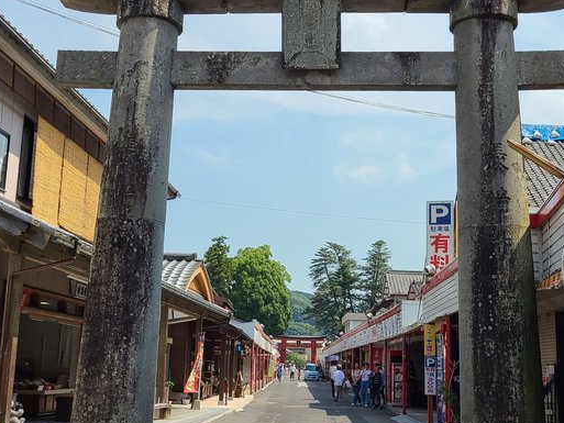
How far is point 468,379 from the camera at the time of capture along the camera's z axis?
976 cm

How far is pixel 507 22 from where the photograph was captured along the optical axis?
34.3 ft

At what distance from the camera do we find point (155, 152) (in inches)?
415

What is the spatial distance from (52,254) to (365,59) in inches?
233

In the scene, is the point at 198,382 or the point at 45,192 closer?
the point at 45,192

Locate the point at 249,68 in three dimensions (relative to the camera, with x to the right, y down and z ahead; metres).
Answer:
(-0.46, -2.02, 10.95)

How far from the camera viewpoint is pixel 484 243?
32.1ft

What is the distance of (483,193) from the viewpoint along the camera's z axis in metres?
9.92

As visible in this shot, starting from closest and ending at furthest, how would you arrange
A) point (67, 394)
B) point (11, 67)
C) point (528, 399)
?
1. point (528, 399)
2. point (11, 67)
3. point (67, 394)

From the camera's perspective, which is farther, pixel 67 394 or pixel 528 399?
pixel 67 394

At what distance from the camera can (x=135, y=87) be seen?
1062cm

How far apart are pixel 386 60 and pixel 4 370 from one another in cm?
719

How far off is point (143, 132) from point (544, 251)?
5.78 meters

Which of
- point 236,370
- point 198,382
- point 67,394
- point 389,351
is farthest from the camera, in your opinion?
point 236,370

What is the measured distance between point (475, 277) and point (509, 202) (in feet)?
3.43

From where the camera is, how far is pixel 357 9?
36.7 feet

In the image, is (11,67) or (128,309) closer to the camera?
(128,309)

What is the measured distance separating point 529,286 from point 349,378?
37639 millimetres

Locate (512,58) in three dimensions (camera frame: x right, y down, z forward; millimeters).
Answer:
(3109, -2059, 10349)

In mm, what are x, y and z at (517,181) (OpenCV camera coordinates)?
(3017, -384, 9926)

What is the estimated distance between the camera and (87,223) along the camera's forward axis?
20207 mm

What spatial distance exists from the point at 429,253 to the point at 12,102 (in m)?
13.2

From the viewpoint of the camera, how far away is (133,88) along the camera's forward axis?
1062 centimetres
